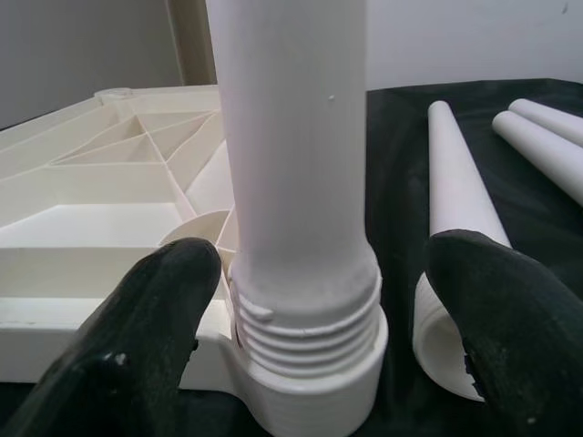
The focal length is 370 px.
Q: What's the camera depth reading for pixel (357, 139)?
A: 7.7 cm
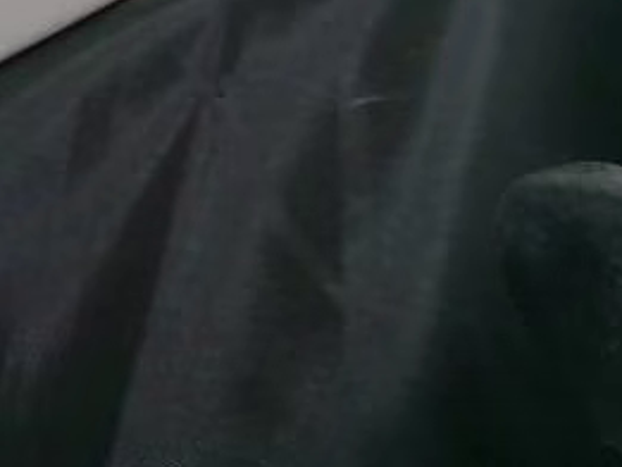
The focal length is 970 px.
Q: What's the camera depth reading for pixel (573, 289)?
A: 9.1 cm
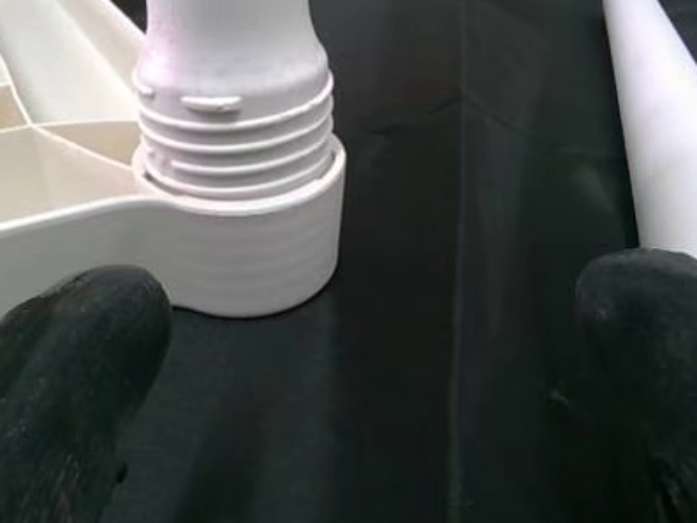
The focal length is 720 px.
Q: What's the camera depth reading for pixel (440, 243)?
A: 19.7 cm
